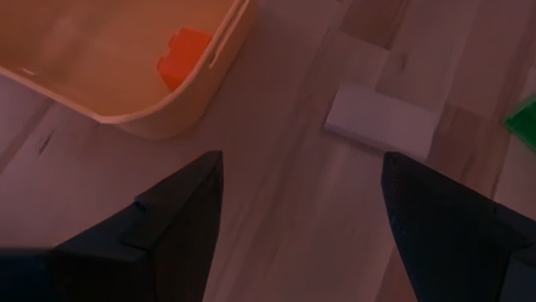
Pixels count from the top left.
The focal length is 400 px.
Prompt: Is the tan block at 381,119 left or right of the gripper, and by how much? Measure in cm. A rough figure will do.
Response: 5 cm right

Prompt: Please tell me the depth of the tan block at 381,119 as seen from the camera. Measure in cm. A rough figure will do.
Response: roughly 23 cm

